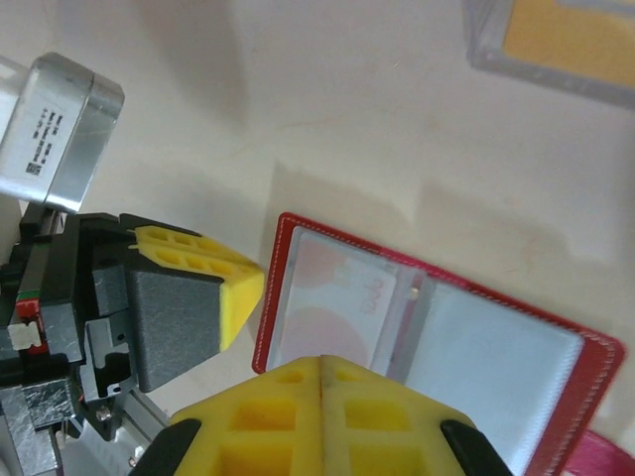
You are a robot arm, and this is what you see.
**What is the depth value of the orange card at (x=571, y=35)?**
About 0.123 m.

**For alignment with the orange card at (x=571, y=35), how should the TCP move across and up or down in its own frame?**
That's 0.079 m to the right and 0.075 m up.

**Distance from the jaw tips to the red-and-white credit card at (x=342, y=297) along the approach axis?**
0.091 m from the fingertips.

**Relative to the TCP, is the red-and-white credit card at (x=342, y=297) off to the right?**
Yes.

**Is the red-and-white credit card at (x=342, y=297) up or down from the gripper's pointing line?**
For pointing at the red-and-white credit card at (x=342, y=297), the required vertical shift in gripper coordinates is down.

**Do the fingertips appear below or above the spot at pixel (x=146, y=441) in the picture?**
In the picture, the fingertips are above the spot at pixel (x=146, y=441).

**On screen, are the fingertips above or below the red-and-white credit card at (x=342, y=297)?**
In the camera image, the fingertips are below the red-and-white credit card at (x=342, y=297).

